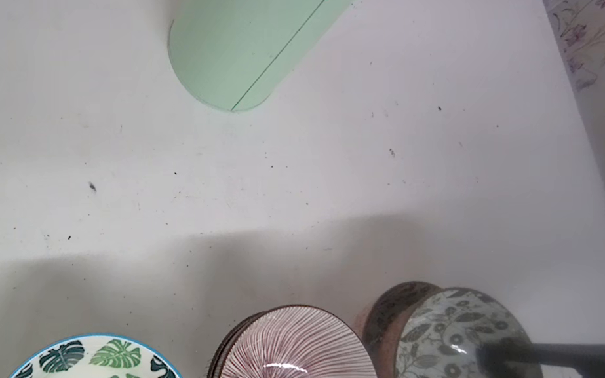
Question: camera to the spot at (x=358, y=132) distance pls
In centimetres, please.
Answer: 46.8cm

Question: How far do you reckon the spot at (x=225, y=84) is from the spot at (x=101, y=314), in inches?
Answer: 7.5in

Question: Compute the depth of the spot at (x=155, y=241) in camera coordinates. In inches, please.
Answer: 12.6in

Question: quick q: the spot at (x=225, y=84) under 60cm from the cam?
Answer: yep

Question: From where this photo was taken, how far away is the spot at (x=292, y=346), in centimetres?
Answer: 29.8cm

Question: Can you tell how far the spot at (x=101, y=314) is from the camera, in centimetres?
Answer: 28.2cm

